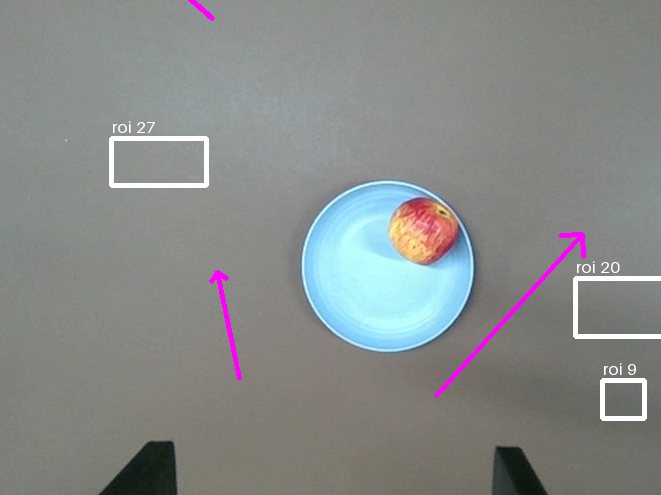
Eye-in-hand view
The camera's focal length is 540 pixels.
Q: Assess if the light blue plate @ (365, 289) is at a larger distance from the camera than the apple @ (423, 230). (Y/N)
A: Y
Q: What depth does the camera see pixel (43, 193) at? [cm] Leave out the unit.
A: 71.7
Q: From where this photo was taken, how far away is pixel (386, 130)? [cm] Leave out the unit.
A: 63.7
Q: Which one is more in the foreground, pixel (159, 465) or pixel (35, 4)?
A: pixel (159, 465)
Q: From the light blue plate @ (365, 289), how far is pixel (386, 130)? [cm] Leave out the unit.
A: 19.0
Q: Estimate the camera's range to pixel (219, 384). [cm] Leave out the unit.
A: 70.0
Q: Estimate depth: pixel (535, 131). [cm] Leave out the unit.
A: 60.9
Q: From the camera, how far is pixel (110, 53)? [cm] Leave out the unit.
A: 68.8
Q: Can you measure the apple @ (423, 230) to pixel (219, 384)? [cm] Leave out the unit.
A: 34.0
